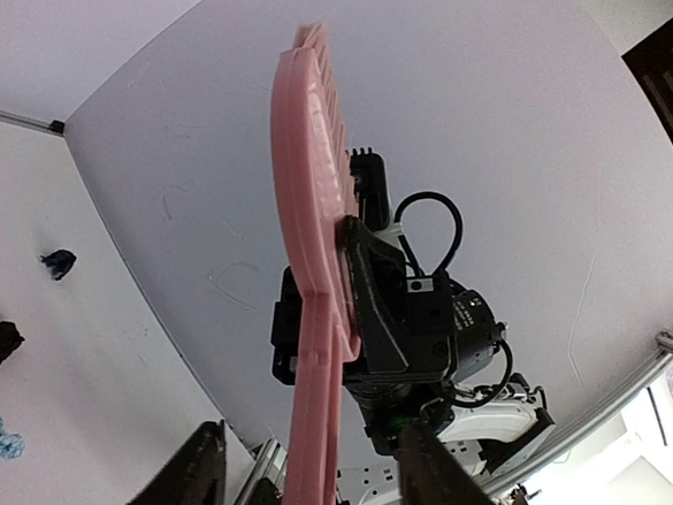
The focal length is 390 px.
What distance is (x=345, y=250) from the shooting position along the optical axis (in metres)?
0.146

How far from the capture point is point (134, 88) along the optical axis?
624mm

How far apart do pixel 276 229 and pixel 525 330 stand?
0.439 meters

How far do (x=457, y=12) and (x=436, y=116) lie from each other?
203mm

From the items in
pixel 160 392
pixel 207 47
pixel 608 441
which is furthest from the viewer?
pixel 608 441

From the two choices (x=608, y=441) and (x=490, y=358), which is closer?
(x=490, y=358)

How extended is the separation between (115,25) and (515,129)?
2.284ft

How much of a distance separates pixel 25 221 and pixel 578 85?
2.941 feet

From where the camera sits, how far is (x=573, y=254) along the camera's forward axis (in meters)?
0.572

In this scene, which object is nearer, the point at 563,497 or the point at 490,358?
the point at 490,358

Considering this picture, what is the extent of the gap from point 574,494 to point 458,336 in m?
4.914

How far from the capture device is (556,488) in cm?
342.3

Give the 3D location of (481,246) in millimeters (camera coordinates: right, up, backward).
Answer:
(227, 8, -587)

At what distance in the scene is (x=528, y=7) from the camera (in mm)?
548

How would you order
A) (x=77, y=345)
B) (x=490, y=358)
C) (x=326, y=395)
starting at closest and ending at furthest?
(x=326, y=395)
(x=490, y=358)
(x=77, y=345)

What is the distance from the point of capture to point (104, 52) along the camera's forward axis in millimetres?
556

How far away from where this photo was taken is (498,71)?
1.852 ft

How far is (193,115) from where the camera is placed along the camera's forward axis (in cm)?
61.7

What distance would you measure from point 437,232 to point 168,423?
485mm

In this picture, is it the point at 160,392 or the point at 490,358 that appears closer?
the point at 490,358

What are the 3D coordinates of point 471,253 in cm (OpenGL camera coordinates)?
(21.0, -0.3, -58.9)

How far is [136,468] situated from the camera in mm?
375

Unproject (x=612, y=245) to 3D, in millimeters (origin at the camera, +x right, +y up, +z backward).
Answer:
(477, 8, -563)
